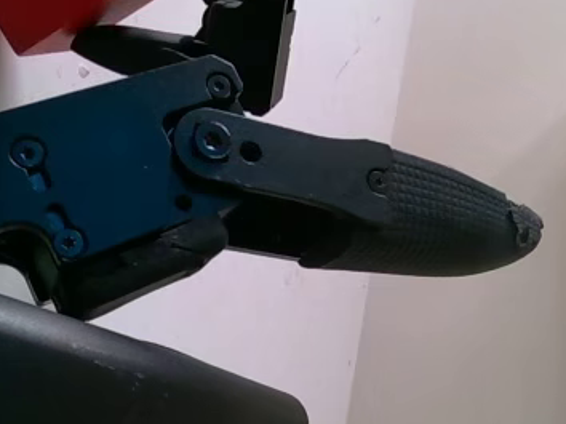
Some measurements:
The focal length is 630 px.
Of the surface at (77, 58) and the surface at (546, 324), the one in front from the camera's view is the surface at (77, 58).
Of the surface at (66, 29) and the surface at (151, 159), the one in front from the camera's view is the surface at (151, 159).
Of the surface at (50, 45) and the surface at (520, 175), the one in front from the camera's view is the surface at (50, 45).
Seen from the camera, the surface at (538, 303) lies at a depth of 0.527 metres.
